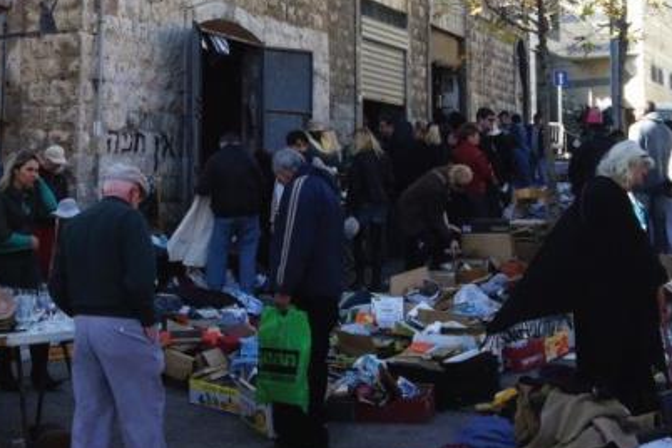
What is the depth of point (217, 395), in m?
6.461
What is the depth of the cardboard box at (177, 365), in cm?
698.4
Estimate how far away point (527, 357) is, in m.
7.090
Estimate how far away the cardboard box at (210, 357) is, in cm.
687.9
